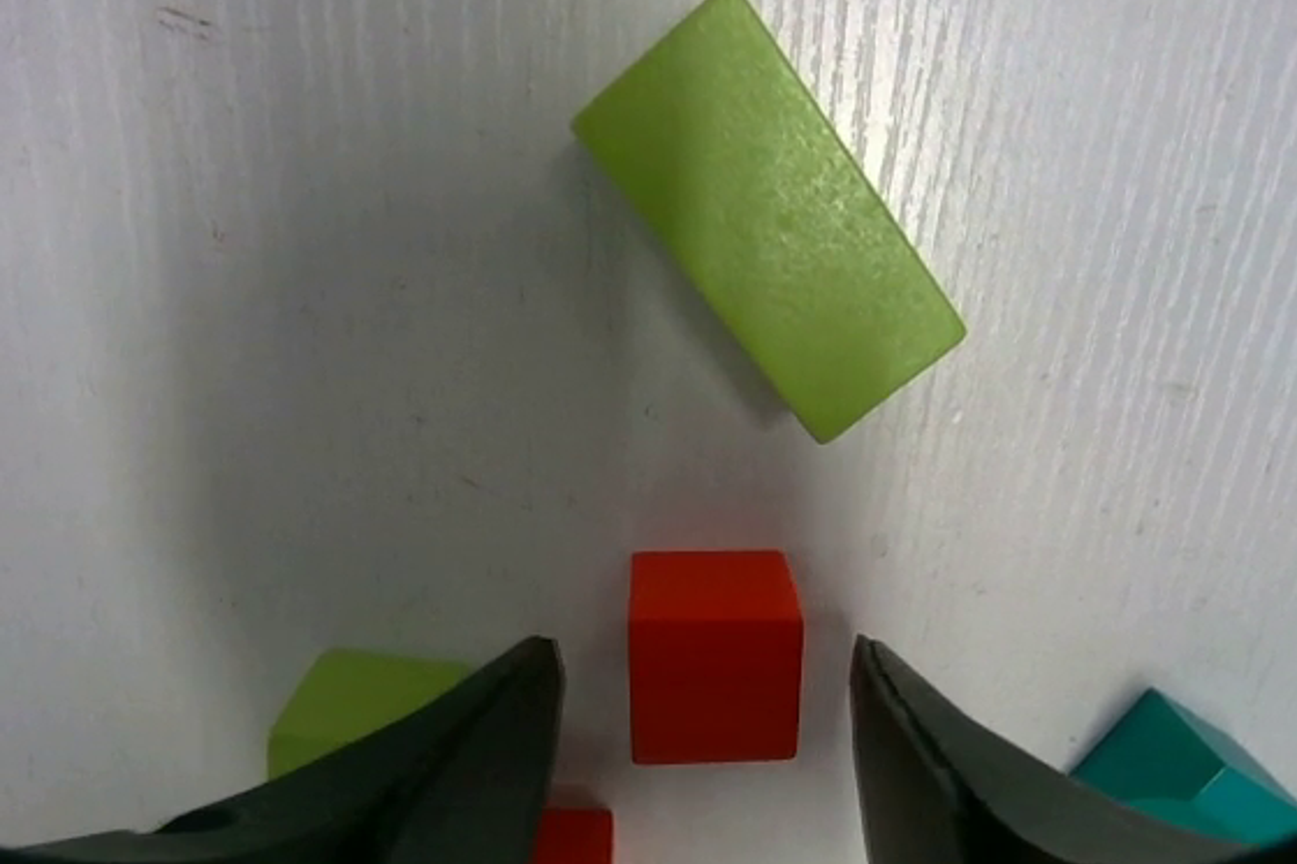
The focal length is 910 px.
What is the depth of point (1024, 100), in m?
0.127
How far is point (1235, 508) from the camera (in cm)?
15.5
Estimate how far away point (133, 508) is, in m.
0.139
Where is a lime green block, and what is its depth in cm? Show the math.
Pixel: (712, 135)
Opposite edges: (649, 51), (906, 380)
Apparent size = √((906 − 649)² + (380 − 51)²) = 417 px
Physical size ≈ 4.8 cm
Distance = focal length × physical size / apparent size = 910 × 4.8 / 417 = 10.5 cm
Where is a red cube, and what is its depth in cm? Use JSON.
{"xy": [712, 617], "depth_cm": 12.8}
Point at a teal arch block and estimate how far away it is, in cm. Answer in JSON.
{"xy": [1166, 760], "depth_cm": 15.7}
